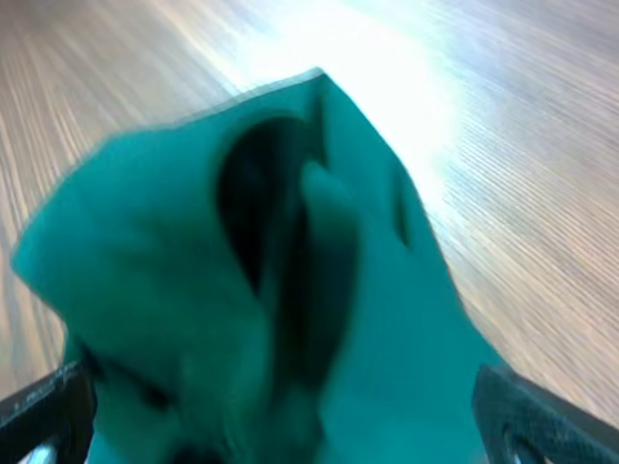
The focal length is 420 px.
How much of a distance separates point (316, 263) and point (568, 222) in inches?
4.86

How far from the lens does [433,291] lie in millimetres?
211

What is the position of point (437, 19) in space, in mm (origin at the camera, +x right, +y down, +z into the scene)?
(79, -132, 261)

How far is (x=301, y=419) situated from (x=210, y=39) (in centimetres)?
29.2

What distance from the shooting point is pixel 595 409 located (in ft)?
0.58

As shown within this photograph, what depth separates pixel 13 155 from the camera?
398 millimetres

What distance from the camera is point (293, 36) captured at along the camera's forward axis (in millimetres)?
303

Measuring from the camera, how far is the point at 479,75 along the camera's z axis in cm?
24.0

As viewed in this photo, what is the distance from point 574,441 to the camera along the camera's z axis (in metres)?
0.07

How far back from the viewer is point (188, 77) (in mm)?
333

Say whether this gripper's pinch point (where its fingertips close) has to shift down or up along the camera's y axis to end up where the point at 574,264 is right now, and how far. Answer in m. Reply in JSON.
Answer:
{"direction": "up", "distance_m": 0.020}

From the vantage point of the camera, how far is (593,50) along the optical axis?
0.721 ft

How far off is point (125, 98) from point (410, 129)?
0.824ft

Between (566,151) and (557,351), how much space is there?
97 mm

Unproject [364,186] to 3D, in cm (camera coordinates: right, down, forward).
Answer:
(3.0, -2.6, 23.6)

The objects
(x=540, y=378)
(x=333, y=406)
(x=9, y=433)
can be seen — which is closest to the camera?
(x=9, y=433)

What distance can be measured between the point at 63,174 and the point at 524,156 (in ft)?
1.16

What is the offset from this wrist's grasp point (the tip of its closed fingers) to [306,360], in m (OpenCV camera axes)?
(0.002, 0.032, 0.123)

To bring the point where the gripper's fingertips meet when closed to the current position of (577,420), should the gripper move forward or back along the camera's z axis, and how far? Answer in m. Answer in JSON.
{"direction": "back", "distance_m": 0.027}

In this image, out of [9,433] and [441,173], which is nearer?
[9,433]

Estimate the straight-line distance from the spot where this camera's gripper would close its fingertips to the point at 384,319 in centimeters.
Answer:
12.5

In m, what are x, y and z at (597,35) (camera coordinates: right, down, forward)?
(0.150, -0.103, 0.221)

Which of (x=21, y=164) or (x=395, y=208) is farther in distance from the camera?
(x=21, y=164)

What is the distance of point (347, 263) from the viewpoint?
0.737 feet

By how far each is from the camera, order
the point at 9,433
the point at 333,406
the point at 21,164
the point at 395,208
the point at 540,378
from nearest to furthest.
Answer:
the point at 9,433
the point at 540,378
the point at 333,406
the point at 395,208
the point at 21,164
